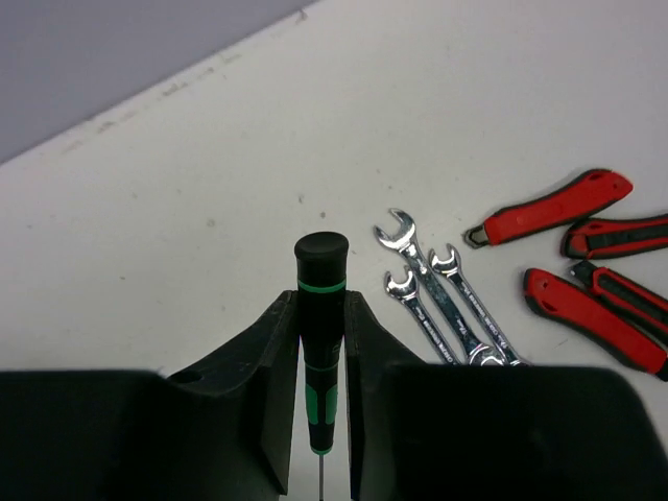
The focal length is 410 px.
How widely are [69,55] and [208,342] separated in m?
0.27

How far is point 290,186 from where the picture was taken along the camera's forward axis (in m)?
0.40

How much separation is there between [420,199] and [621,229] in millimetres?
187

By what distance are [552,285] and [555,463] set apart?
0.38 metres

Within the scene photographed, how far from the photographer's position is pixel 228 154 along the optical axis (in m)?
0.40

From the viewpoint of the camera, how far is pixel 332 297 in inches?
5.11

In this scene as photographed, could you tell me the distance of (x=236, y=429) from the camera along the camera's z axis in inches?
2.11

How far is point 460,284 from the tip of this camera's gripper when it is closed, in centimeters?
26.2

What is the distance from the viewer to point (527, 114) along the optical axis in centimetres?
40.7

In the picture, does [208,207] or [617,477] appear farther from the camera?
[208,207]

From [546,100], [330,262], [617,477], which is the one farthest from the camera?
[546,100]

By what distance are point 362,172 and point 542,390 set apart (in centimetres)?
37.7

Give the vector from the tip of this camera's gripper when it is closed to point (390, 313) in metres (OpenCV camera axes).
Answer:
(0.056, 0.037, 0.229)

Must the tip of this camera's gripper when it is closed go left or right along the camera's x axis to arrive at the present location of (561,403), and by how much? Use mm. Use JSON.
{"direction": "right", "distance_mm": 24}

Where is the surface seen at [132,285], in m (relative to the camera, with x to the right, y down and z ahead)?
(-0.194, 0.028, 0.384)

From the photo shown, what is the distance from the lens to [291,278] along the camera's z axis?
38.4 cm

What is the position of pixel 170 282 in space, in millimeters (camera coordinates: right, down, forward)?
(-157, 24, 384)

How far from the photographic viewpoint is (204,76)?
415 millimetres

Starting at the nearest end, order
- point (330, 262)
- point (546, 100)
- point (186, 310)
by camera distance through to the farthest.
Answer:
point (330, 262) < point (186, 310) < point (546, 100)

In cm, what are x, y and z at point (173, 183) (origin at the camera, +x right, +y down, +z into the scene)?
(-16.0, -7.2, 39.9)

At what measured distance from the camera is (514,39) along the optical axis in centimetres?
41.9

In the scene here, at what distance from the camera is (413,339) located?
14.76 inches

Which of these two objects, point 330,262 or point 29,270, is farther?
point 29,270

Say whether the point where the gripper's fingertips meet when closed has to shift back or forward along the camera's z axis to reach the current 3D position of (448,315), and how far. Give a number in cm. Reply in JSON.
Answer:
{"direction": "forward", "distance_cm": 22.7}

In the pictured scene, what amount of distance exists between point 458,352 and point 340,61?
31.1cm

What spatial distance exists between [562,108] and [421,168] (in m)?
0.16
